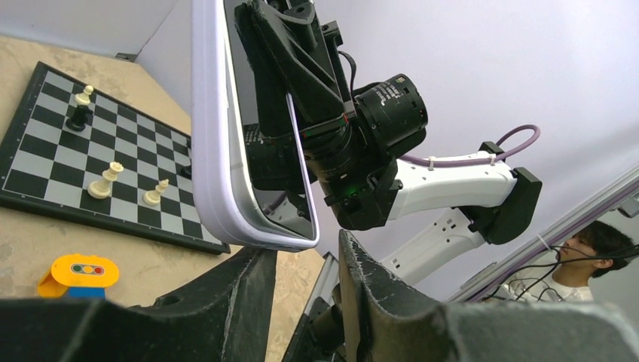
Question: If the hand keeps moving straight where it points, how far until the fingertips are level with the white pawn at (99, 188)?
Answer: 7.7 inches more.

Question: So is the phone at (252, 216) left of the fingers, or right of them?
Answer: Looks like left.

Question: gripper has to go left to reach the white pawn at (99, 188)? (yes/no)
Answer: Yes

